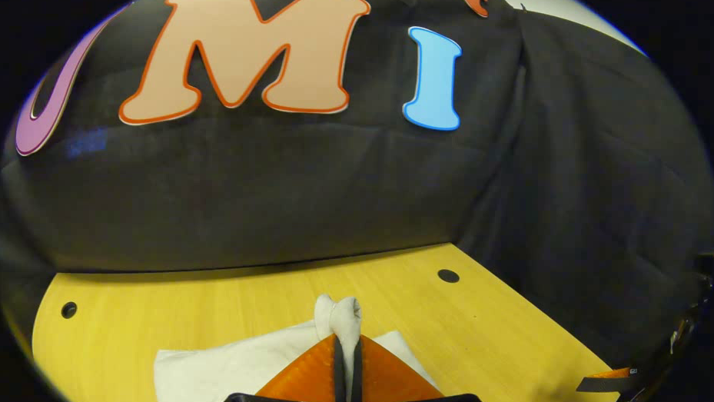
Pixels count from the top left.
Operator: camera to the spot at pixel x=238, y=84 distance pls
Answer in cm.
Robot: About 28.8cm from the camera.
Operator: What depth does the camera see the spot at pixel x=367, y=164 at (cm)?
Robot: Somewhere near 44.6cm.
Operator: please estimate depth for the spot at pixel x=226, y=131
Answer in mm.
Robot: 311mm or so.
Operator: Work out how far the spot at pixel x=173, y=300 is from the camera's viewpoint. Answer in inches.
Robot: Depth: 13.7in.
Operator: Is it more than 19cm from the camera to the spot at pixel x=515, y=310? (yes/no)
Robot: Yes
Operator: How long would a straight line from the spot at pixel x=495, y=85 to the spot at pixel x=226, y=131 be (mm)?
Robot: Around 669mm.
